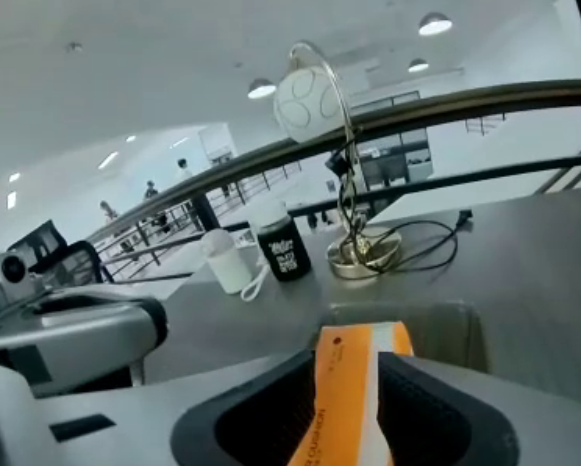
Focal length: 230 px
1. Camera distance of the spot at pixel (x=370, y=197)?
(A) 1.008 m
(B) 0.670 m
(B)
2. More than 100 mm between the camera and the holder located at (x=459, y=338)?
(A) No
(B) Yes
(B)
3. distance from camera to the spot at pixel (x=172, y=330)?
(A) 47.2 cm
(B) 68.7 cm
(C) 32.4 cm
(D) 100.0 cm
(A)
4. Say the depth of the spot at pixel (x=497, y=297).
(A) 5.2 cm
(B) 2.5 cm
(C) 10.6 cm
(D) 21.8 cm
(D)
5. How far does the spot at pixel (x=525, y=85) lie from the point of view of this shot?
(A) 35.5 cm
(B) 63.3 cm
(A)
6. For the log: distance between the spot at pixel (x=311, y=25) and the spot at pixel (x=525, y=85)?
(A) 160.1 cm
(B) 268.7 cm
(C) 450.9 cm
(C)
